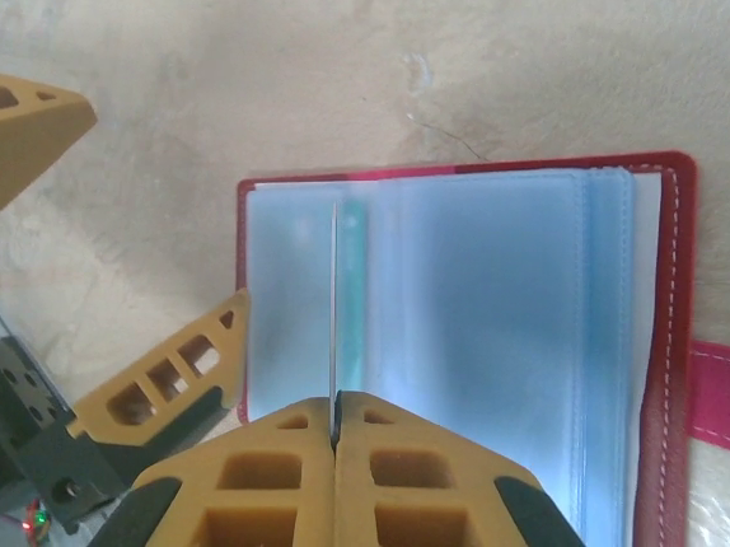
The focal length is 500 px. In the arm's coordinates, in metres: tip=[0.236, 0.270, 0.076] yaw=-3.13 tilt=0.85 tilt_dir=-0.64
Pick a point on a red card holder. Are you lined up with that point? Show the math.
Red card holder: at (664, 410)
Going straight down, the gripper lands at: (483, 363)
Offset right in the picture ≈ 0.042 m
Offset up in the picture ≈ -0.004 m
Picture right, in the arm's axes = (cos(yaw), sin(yaw)) = (cos(-3.13), sin(-3.13)) = (-1.000, -0.012)
Picture up, in the arm's axes = (-sin(yaw), cos(yaw)) = (0.012, -1.000)
Move = offset right × picture right + offset up × picture up = 0.042 × (-1.000, -0.012) + (-0.004) × (0.012, -1.000) = (-0.042, 0.003) m
New position = tip + move = (0.236, 0.270) + (-0.042, 0.003) = (0.194, 0.273) m
Length of the move = √((-0.042)² + 0.003²) = 0.042 m
Lined up (within 0.02 m)? 0.042 ≥ 0.02, so no
